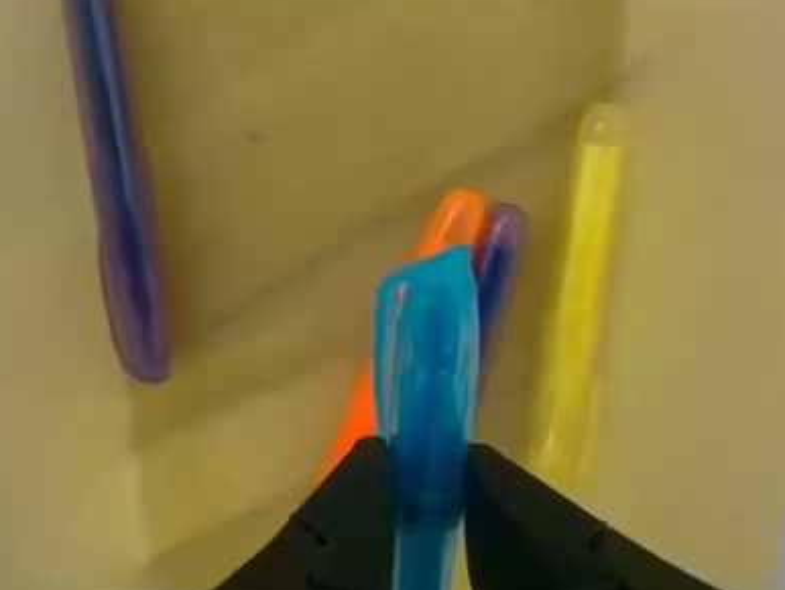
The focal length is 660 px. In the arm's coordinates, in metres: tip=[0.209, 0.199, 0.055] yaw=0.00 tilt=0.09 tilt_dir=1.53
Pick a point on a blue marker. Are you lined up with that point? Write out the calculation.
Blue marker: pixel (428, 371)
Going straight down, the gripper lands at: (436, 470)
Gap right in the image ~ -0.002 m
Gap up in the image ~ 0.019 m
Image right, in the arm's axes = (cos(yaw), sin(yaw)) = (cos(0.00), sin(0.00)) = (1.000, 0.000)
Image up, in the arm's axes = (-sin(yaw), cos(yaw)) = (0.000, 1.000)
Move = gap right * image right + gap up * image up = -0.002 * (1.000, 0.000) + 0.019 * (0.000, 1.000) = (-0.002, 0.019) m
Target = tip + move = (0.209, 0.199) + (-0.002, 0.019) = (0.207, 0.218) m
Length of the move = sqrt((-0.002)**2 + 0.019**2) = 0.019 m
Lined up (within 0.02 m)? 0.019 < 0.02, so yes
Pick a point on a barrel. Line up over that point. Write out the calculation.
Barrel: pixel (424, 462)
Going straight down, the gripper lands at: (436, 470)
Gap right in the image ~ -0.003 m
Gap up in the image ~ 0.006 m
Image right, in the arm's axes = (cos(yaw), sin(yaw)) = (cos(0.00), sin(0.00)) = (1.000, 0.000)
Image up, in the arm's axes = (-sin(yaw), cos(yaw)) = (0.000, 1.000)
Move = gap right * image right + gap up * image up = -0.003 * (1.000, 0.000) + 0.006 * (0.000, 1.000) = (-0.003, 0.006) m
Target = tip + move = (0.209, 0.199) + (-0.003, 0.006) = (0.206, 0.205) m
Length of the move = sqrt((-0.003)**2 + 0.006**2) = 0.007 m
Lined up before moving (within 0.02 m)? 0.007 < 0.02, so yes
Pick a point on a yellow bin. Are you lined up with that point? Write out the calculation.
Yellow bin: pixel (269, 208)
Going straight down, the gripper lands at: (436, 470)
Gap right in the image ~ -0.033 m
Gap up in the image ~ 0.041 m
Image right, in the arm's axes = (cos(yaw), sin(yaw)) = (cos(0.00), sin(0.00)) = (1.000, 0.000)
Image up, in the arm's axes = (-sin(yaw), cos(yaw)) = (0.000, 1.000)
Move = gap right * image right + gap up * image up = -0.033 * (1.000, 0.000) + 0.041 * (0.000, 1.000) = (-0.033, 0.041) m
Target = tip + move = (0.209, 0.199) + (-0.033, 0.041) = (0.176, 0.240) m
Length of the move = sqrt((-0.033)**2 + 0.041**2) = 0.053 m
Lined up (within 0.02 m)? 0.053 >= 0.02, so no
